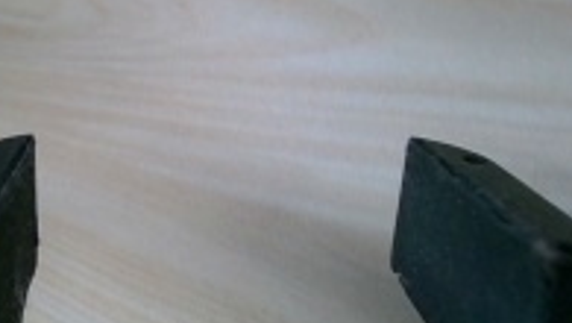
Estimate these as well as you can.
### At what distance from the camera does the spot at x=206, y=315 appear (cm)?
About 15.3 cm.

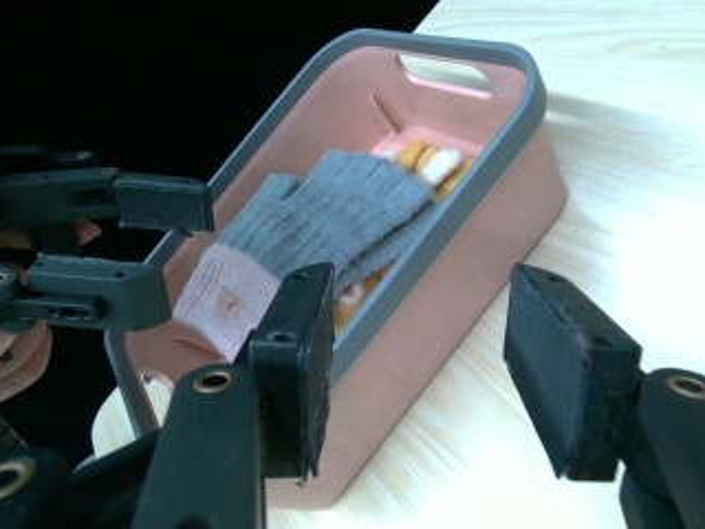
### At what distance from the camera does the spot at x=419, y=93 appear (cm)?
About 33.0 cm.

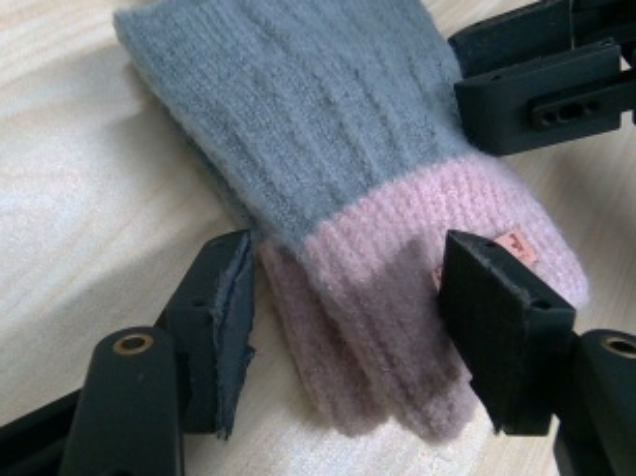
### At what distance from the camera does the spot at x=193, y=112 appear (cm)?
About 11.4 cm.

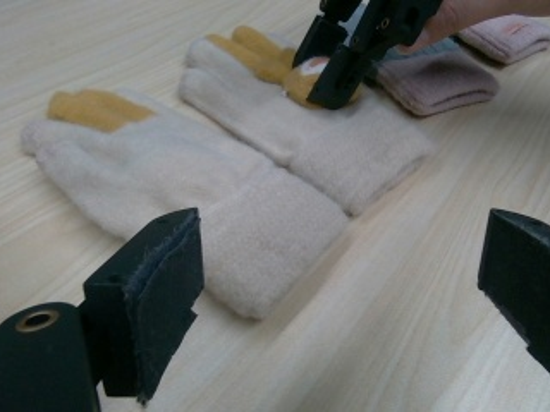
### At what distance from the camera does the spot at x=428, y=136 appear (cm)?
About 24.1 cm.

